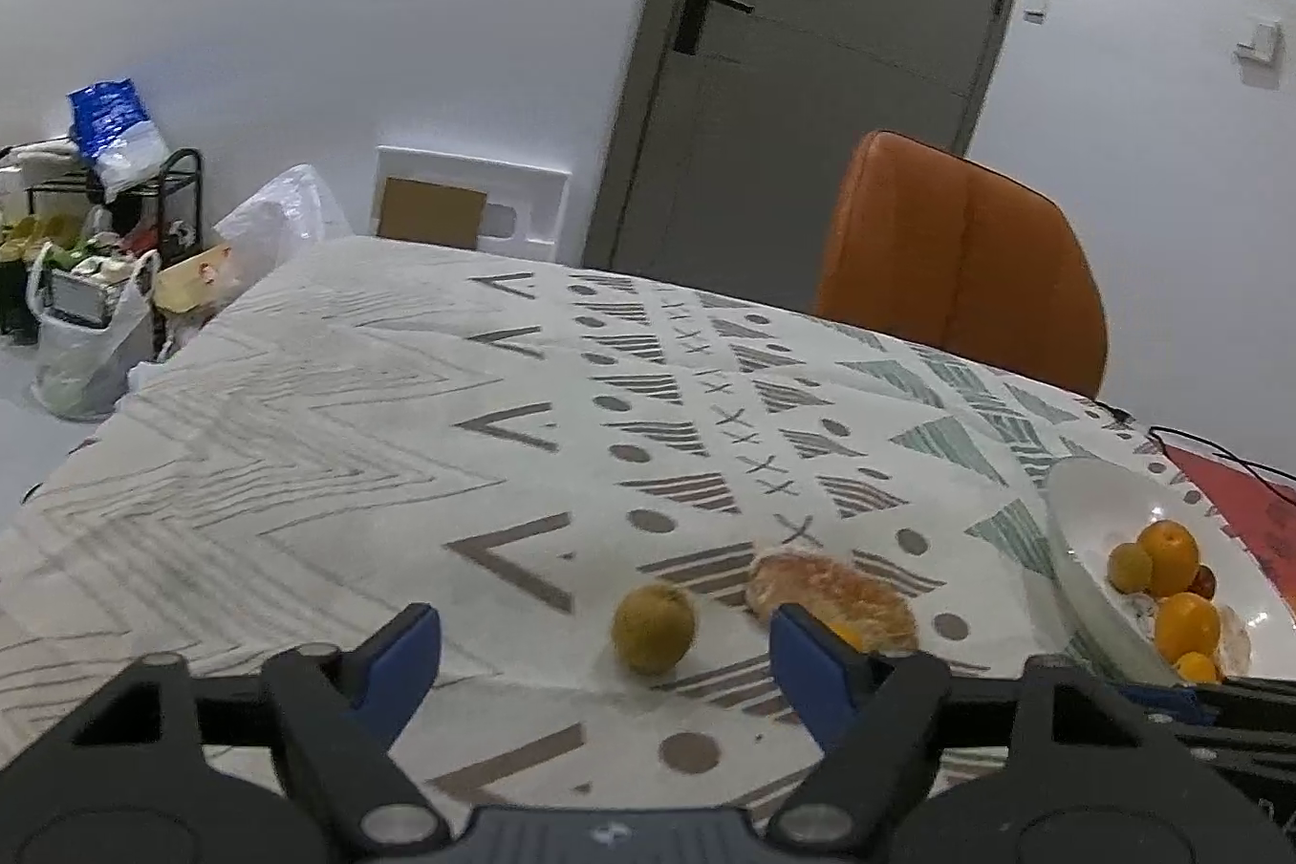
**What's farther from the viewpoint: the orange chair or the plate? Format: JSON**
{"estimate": "orange chair"}

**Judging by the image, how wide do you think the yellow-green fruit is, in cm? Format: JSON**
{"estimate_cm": 3}

